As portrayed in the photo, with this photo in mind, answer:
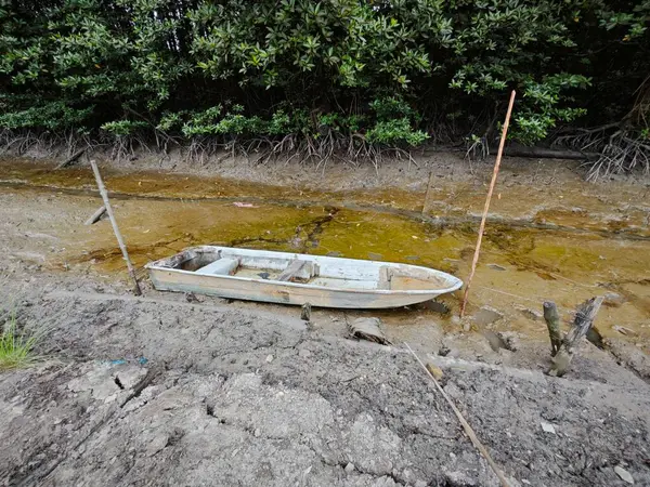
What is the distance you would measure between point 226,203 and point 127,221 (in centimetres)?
212

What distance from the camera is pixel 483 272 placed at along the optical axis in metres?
4.92

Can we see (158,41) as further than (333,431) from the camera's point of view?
Yes

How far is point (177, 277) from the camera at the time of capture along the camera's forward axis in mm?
4180

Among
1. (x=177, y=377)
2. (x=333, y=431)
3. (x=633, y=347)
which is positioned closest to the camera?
(x=333, y=431)

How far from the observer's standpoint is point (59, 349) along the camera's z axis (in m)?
3.09

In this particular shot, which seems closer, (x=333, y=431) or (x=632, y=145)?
(x=333, y=431)

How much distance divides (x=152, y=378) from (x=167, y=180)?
26.6 feet

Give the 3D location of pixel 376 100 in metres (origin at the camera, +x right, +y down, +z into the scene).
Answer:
(1.28, -3.57, 7.98)

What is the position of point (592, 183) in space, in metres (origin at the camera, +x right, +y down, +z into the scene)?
(6.43, -1.45, 7.71)

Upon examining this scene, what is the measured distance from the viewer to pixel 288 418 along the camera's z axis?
228cm

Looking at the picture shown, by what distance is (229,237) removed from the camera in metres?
6.20

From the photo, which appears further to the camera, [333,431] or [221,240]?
[221,240]

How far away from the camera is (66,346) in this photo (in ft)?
10.3

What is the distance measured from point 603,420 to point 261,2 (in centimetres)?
781

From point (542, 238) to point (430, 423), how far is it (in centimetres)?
506

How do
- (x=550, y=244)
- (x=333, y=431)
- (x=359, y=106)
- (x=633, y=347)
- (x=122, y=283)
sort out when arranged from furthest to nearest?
1. (x=359, y=106)
2. (x=550, y=244)
3. (x=122, y=283)
4. (x=633, y=347)
5. (x=333, y=431)

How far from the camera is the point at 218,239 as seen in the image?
6.12 m

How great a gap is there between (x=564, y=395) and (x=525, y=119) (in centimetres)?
665

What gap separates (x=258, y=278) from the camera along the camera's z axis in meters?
4.36

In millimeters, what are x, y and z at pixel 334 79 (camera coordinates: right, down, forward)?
(207, -3687, 7199)

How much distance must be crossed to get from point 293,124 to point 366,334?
24.0 ft

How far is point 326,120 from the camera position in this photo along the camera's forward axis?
8461mm
